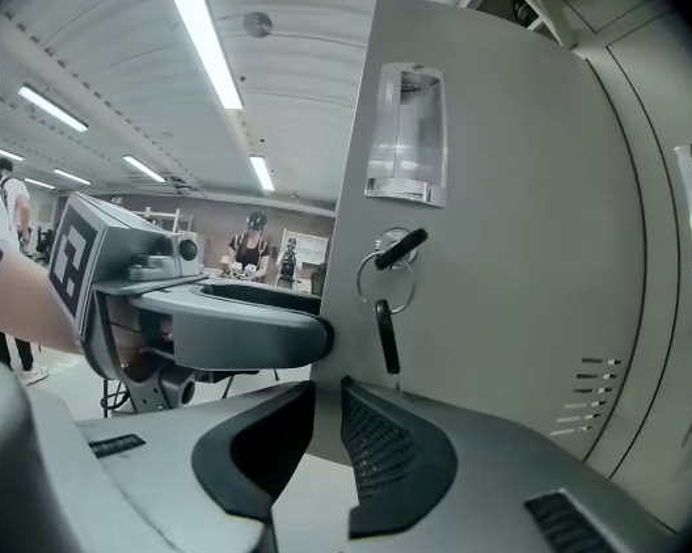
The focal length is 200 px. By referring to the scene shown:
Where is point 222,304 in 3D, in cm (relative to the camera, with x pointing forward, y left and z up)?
(8.1, 5.7, -1.3)

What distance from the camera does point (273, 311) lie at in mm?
85

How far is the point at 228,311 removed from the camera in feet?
0.24

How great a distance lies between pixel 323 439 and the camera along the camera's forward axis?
107mm

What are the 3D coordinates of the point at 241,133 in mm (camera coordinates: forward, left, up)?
(2152, 1384, 1979)

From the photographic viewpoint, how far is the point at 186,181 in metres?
3.60

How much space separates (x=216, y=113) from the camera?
5.685 ft

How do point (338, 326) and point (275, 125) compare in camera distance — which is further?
point (275, 125)

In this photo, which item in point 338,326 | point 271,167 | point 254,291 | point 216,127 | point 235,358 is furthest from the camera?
point 271,167

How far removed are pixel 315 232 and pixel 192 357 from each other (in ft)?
15.04

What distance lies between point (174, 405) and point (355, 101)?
2477mm

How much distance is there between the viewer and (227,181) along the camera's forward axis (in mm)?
3655

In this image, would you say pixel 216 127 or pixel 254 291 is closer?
pixel 254 291

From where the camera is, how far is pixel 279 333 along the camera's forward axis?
3.07 inches

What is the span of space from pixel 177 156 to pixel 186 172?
664 mm

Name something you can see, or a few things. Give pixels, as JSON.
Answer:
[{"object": "key", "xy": [389, 329]}]

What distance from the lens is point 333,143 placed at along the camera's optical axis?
2.44 m

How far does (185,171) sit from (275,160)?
2180 millimetres
